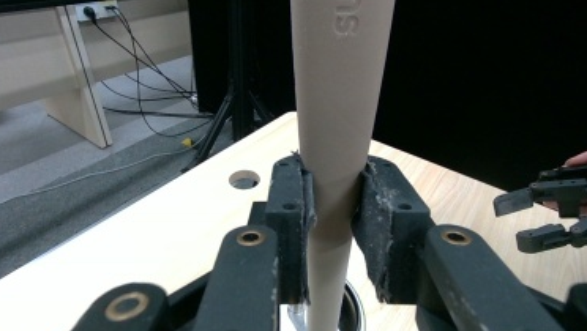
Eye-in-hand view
Camera-to-beige plastic skimmer spoon located at (341, 89) range? [cm] Leave out the unit.
Answer:
8.2
Answer this for the image: the spot at pixel (355, 84) closer to the camera than the spot at pixel (245, 171)? Yes or no?
Answer:
yes
How far does the beige plastic skimmer spoon located at (341, 89) sit from the spot at pixel (355, 84)? [cm] Leave out the unit.
Answer:
0.4
What's the distance from my viewpoint to the spot at pixel (175, 8)? [cm] Leave out the unit.
Answer:
172.8
The spot at pixel (352, 92) and the spot at pixel (284, 62): which of them is farther from the lens?
Answer:
spot at pixel (284, 62)
